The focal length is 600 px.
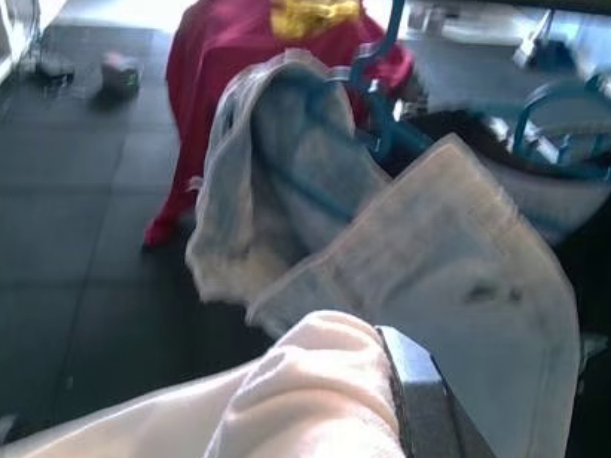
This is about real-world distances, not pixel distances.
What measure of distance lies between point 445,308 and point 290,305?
0.284ft

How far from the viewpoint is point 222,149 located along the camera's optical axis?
0.382 m

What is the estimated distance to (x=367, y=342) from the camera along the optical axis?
0.087 meters

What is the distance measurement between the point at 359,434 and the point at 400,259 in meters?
0.265

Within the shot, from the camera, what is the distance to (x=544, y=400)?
1.037 feet

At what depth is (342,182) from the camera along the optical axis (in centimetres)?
39.0

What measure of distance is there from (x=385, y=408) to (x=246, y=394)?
1.8 centimetres

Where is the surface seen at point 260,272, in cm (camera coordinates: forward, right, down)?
(40.5, -3.1, 3.0)

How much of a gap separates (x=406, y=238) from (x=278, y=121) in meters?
0.125

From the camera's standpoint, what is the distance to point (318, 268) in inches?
13.15

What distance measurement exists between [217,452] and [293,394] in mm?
14

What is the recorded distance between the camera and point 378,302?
334 mm

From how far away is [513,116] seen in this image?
1.349 ft

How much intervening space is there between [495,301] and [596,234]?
141 millimetres

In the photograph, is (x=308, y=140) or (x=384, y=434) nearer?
(x=384, y=434)

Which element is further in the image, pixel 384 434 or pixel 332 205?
pixel 332 205

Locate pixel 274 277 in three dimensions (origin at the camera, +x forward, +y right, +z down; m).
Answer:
(0.408, -0.022, 0.033)

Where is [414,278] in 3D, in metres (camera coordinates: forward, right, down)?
(0.327, 0.059, 0.028)

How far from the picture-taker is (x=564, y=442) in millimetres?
319

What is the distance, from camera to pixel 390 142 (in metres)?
0.369
